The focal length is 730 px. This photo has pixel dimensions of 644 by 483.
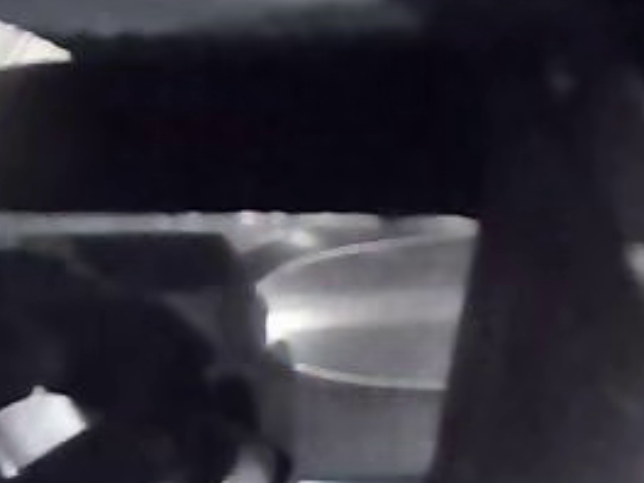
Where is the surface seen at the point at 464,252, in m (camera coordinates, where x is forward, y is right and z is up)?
(0.104, 0.021, -0.002)

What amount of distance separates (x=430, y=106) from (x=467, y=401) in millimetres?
27

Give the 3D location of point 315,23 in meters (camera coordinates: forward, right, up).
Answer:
(0.056, 0.000, 0.017)

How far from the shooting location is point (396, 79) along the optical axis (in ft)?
0.216

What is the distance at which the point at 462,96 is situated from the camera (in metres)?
0.065

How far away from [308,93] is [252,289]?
0.057 m

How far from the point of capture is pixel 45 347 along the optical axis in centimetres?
12.2

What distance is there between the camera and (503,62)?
0.059 m

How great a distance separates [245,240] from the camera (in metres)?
0.107

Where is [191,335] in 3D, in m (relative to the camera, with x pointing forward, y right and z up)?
(0.127, -0.023, -0.016)

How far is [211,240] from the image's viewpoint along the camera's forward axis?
112 mm

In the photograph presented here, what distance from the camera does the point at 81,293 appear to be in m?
0.119

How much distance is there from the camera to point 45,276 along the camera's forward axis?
0.373ft

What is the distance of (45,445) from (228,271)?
0.139ft

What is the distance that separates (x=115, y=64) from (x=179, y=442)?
0.244ft

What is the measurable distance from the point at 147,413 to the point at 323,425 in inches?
1.40

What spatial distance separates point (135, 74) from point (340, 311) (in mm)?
61

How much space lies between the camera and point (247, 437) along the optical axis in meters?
0.138
